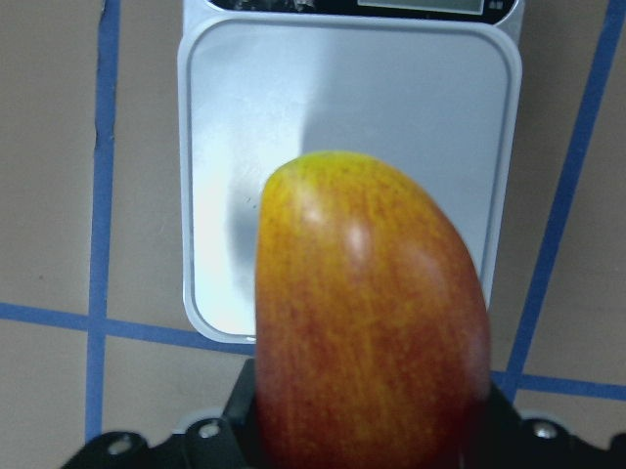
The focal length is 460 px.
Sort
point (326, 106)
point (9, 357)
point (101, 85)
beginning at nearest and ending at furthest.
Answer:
1. point (326, 106)
2. point (101, 85)
3. point (9, 357)

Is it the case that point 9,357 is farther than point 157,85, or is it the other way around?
point 9,357

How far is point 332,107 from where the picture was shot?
8.09 inches

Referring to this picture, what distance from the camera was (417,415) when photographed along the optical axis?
4.59 inches

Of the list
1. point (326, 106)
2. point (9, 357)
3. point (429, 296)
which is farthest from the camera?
point (9, 357)

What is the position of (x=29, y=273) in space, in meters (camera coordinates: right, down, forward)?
(-0.164, 0.022, 0.256)

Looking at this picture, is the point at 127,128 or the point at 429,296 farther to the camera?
the point at 127,128

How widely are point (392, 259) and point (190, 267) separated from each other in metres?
0.14

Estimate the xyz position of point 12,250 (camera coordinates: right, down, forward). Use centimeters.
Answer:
(-17.1, 1.0, 25.2)

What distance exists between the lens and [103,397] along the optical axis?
283 mm

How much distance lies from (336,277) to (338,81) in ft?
0.38

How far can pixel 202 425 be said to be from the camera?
110 mm

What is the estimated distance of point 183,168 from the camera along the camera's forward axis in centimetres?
22.0

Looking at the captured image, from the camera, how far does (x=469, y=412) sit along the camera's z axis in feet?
0.40

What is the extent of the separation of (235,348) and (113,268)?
84 millimetres

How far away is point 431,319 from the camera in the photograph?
0.12 m

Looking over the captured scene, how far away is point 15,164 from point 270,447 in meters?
0.21

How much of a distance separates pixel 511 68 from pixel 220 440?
0.19 metres

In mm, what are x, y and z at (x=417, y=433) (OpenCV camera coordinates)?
(25, 51, 117)

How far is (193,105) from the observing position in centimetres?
20.9

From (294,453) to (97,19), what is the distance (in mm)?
214

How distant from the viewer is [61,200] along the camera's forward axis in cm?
24.4

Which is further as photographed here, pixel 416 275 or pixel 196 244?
pixel 196 244
